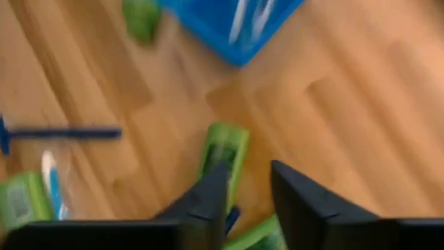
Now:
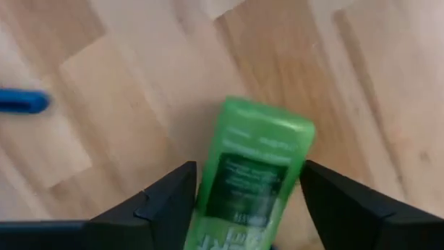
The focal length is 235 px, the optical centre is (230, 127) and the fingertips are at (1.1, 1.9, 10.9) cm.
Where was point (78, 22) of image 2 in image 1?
[141, 93]
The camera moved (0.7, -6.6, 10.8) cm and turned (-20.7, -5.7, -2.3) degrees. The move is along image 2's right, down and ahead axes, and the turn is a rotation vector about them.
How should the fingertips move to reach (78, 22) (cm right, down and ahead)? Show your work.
In image 1: (141, 93)
Lens distortion: small
With the camera's turn undone = (141, 93) rotated by (20.7, 5.7, 2.3) degrees = (161, -4)
Disparity in x = 161 - 78 = 83 px
Pixels from centre = 161 - 230 = -69 px
Depth = (focal length * move right - pixels from centre * move ahead) / disparity = (235 * 0.7 - (-69) * 10.8) / 83 = (164.5 - (-745.2)) / 83 = 909.7 / 83 = 11.0 cm
Right of the camera = (x - centre x) * depth / focal length = (78 - 230) * 11.0 / 235 = -7.1 cm
Down from the camera = (y - centre y) * depth / focal length = (22 - 127) * 11.0 / 235 = -4.9 cm
From the fingertips = (right, down, depth) - fingertips = (-7.1, -4.9, 11.0) - (1.1, 1.9, 10.9) = (-8.2, -6.8, 0.1) cm
Is that point where the fingertips would close? no
